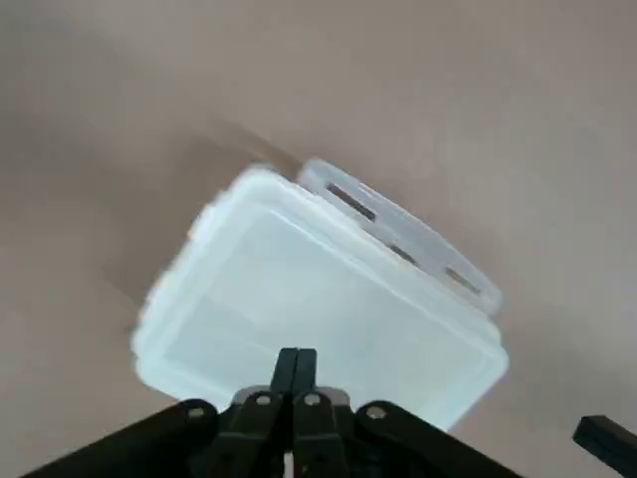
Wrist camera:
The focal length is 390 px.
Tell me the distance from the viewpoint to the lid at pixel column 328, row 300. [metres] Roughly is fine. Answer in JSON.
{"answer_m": 0.23}
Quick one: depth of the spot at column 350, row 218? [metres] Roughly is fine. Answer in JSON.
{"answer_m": 0.22}
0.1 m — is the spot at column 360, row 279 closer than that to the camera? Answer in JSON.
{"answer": false}
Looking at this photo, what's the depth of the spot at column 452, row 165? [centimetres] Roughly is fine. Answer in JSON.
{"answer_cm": 35}
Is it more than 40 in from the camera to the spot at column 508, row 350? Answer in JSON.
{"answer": false}
